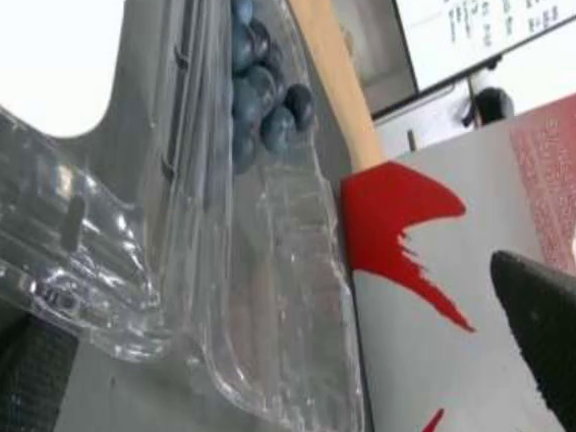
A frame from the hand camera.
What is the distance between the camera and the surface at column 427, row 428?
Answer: 35.5 centimeters
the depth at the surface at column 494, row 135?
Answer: 41.4 centimeters
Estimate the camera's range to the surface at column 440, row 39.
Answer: 291.4 centimeters
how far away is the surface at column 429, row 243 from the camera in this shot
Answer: 39.4 centimeters
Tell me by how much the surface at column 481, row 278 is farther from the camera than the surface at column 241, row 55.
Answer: 14.3 centimeters
